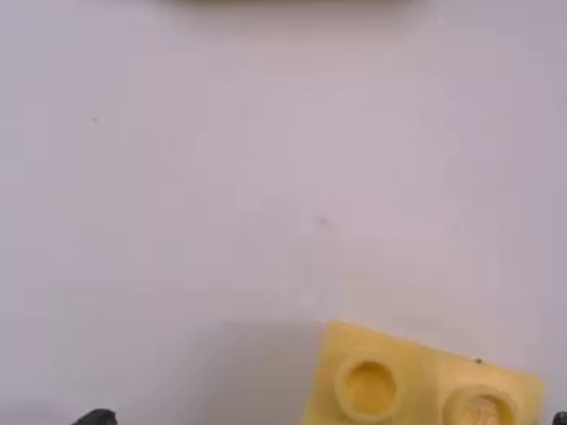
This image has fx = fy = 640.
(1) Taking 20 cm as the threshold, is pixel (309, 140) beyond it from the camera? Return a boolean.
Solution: false
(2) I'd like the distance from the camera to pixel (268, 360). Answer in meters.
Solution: Estimated at 0.111 m.
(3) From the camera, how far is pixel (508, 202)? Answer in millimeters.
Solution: The camera is 115 mm from pixel (508, 202).
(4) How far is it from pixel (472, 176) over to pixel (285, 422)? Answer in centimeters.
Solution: 5.5 cm
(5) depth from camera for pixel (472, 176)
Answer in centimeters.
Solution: The depth is 11.6 cm.
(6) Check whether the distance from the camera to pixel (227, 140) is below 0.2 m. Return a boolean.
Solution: true
